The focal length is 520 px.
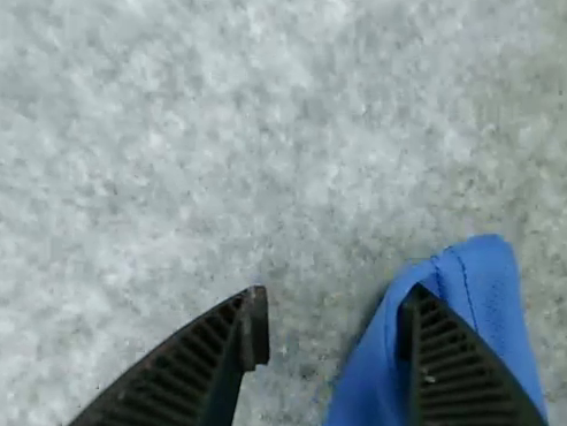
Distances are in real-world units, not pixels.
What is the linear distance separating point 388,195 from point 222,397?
0.206 feet

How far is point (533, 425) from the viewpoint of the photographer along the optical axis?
8.2 centimetres

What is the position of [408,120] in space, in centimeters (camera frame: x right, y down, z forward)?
(3.0, -2.2, 12.7)

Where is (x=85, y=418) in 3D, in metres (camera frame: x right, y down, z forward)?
(-0.032, 0.034, 0.086)

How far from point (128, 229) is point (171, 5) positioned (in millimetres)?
52

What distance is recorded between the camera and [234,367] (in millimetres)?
110

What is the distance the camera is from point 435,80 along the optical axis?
125 mm

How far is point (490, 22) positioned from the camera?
0.405ft

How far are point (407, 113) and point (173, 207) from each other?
2.40 inches

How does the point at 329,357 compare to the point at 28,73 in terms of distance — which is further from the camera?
the point at 329,357

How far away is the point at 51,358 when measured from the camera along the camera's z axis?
13.3cm

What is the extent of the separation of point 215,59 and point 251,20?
0.039 ft

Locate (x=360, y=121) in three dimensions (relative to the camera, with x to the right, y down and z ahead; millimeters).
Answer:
(19, -22, 126)

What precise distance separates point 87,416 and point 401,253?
83 millimetres

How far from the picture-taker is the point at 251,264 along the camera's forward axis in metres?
0.132

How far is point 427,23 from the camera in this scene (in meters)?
0.122

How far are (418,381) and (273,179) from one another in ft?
0.189

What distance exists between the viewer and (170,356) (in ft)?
0.331

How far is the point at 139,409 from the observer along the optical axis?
89mm
